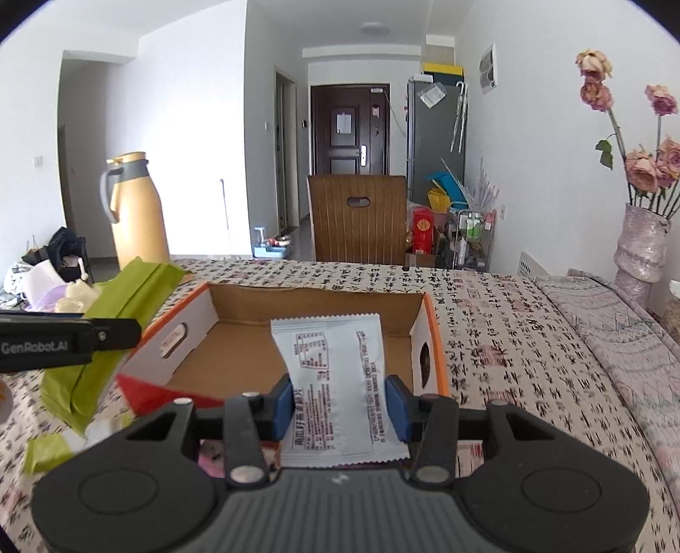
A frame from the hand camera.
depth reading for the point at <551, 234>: 43.6 inches
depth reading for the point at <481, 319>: 19.4 inches
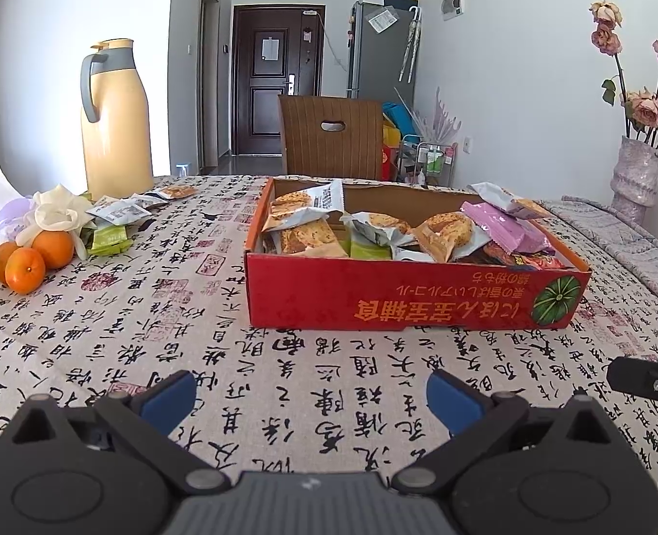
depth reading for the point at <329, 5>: 151.1 inches
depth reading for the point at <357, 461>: 7.5 inches
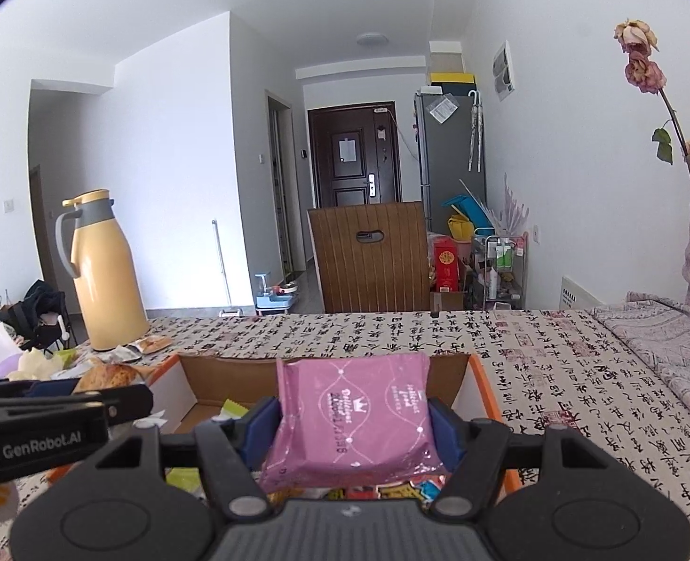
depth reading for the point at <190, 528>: 1.7 inches
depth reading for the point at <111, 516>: 1.6 inches
